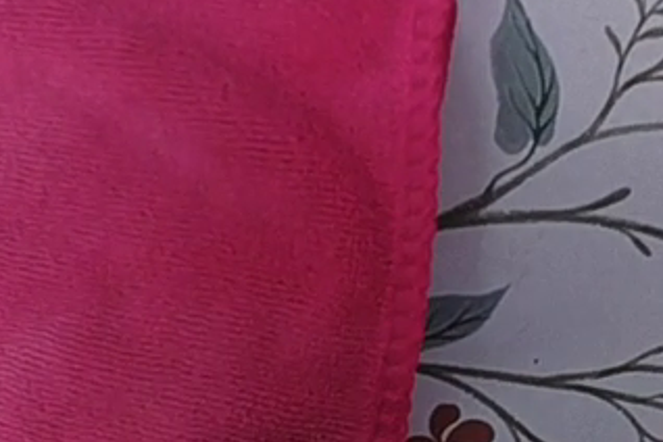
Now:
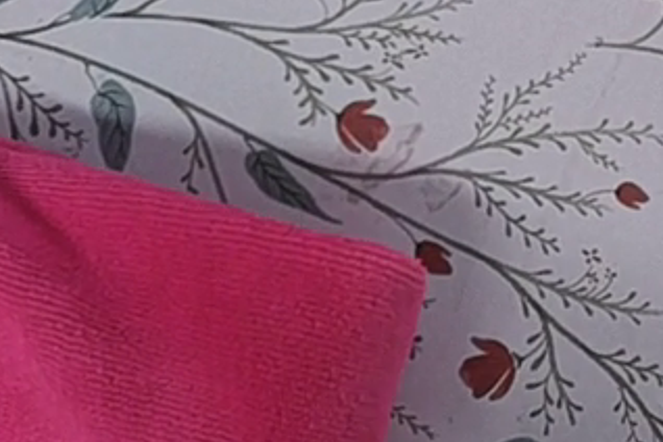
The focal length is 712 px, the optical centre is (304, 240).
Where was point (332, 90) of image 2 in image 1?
out of view
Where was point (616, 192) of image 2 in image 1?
out of view
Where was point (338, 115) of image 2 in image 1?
out of view
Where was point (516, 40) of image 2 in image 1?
out of view
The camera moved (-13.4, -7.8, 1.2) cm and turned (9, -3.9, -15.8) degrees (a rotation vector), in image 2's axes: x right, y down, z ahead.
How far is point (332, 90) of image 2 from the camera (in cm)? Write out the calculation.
Match in image 1: out of view, so can't triangulate
Depth ≈ 14.9 cm
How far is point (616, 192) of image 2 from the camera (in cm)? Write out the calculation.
Match in image 1: out of view, so can't triangulate
Depth ≈ 13.8 cm
